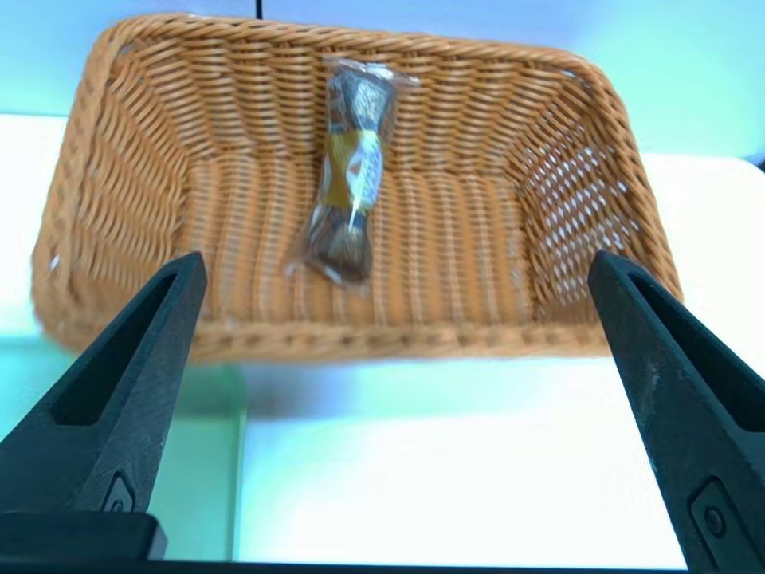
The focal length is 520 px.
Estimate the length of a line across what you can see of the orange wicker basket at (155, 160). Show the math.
Real size ~ 29.1 cm
Edges: (53, 179), (659, 219)
Size in the image = sqrt((659 - 53)**2 + (219 - 179)**2) = 607 px
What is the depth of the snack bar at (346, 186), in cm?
30.4
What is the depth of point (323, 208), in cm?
30.2
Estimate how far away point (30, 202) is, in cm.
32.7
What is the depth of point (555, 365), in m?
0.32
